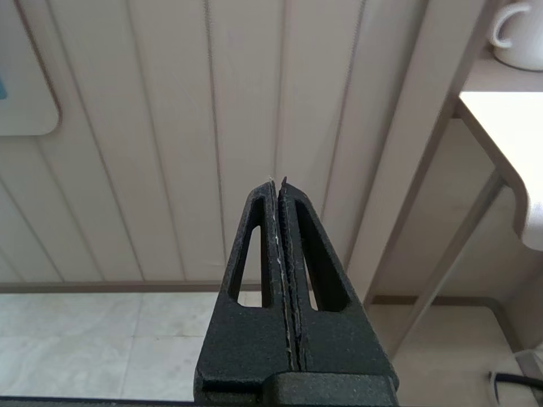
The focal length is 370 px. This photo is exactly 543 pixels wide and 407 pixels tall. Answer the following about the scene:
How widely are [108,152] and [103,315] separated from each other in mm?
526

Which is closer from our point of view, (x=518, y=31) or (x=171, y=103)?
(x=518, y=31)

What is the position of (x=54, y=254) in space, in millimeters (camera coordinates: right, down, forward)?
(-584, 136, 952)

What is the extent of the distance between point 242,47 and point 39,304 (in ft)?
3.083

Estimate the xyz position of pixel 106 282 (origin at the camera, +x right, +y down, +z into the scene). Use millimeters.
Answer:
(-483, 233, 1048)

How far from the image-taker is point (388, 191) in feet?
2.320

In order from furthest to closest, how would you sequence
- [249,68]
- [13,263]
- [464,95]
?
1. [13,263]
2. [249,68]
3. [464,95]

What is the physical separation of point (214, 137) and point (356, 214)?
0.389 meters

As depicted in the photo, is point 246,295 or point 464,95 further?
point 246,295

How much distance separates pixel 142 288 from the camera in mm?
1067

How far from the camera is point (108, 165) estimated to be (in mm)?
764

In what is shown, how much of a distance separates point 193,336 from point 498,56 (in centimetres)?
90.3

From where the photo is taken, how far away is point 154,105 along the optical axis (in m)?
0.677

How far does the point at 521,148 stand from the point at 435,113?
0.129 meters

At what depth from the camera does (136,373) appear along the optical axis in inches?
36.36

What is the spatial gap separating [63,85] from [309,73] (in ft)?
1.437

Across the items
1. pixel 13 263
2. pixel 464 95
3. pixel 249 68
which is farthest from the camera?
pixel 13 263

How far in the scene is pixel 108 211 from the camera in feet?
2.796

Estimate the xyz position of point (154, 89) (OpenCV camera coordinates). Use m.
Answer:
(-0.211, -0.206, 0.656)

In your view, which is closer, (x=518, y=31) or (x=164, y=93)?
(x=518, y=31)

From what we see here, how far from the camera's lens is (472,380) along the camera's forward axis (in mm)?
955

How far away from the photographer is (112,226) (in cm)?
88.9

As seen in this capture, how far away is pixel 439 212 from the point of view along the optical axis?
2.868ft
